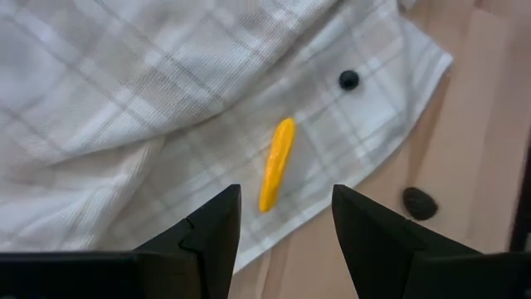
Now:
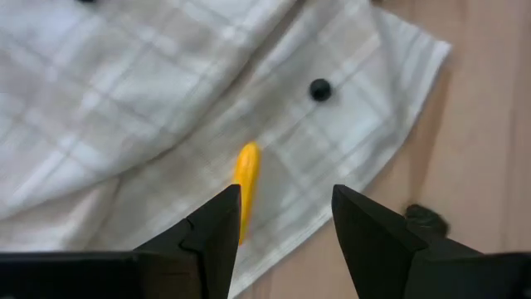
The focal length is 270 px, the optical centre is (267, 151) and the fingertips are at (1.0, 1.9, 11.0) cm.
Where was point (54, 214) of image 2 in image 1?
[101, 164]
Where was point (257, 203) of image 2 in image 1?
[287, 174]
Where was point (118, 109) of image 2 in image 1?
[177, 70]
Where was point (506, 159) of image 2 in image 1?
[483, 156]
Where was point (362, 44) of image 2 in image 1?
[389, 44]
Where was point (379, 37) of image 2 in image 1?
[403, 41]
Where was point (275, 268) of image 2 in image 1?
[295, 232]
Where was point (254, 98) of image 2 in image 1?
[294, 78]
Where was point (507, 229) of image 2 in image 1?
[480, 215]
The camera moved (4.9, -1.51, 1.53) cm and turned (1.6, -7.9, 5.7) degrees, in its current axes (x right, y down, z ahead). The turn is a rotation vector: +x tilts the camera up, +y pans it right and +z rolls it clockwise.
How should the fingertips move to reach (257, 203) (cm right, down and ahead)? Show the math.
Match in image 1: (287, 174)
Lens distortion: small
Without the rotation = (287, 174) rotated by (-1.6, 7.9, -5.7) degrees = (328, 178)
Shift in x = 328 - 257 = 71 px
Pixels from centre = 328 - 267 = 61 px
Depth = (focal length * move right - pixels from centre * move ahead) / shift = (270 * 4.9 - 61 * 1.53) / 71 = (1323 - 93.33) / 71 = 1229.67 / 71 = 17.3 cm
Right of the camera = (x - centre x) * depth / focal length = (257 - 267) * 17.3 / 270 = -0.6 cm
Down from the camera = (y - centre y) * depth / focal length = (203 - 151) * 17.3 / 270 = 3.3 cm
Offset = (right, down, depth) - fingertips = (-0.6, 3.3, 17.3) - (1.0, 1.9, 11.0) = (-1.6, 1.4, 6.3) cm
Would closing now pinch that exact spot? no
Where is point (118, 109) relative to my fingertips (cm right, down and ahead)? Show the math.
Match in image 1: (177, 70)
Lens distortion: small
Without the rotation = (177, 70) rotated by (-1.6, 7.9, -5.7) degrees = (210, 88)
Shift in x = 210 - 118 = 92 px
Pixels from centre = 210 - 267 = -57 px
Depth = (focal length * move right - pixels from centre * move ahead) / shift = (270 * 4.9 - (-57) * 1.53) / 92 = (1323 - (-87.21)) / 92 = 1410.21 / 92 = 15.3 cm
Right of the camera = (x - centre x) * depth / focal length = (118 - 267) * 15.3 / 270 = -8.4 cm
Down from the camera = (y - centre y) * depth / focal length = (109 - 151) * 15.3 / 270 = -2.4 cm
Offset = (right, down, depth) - fingertips = (-8.4, -2.4, 15.3) - (1.0, 1.9, 11.0) = (-9.4, -4.3, 4.3) cm
Would closing now pinch that exact spot? no
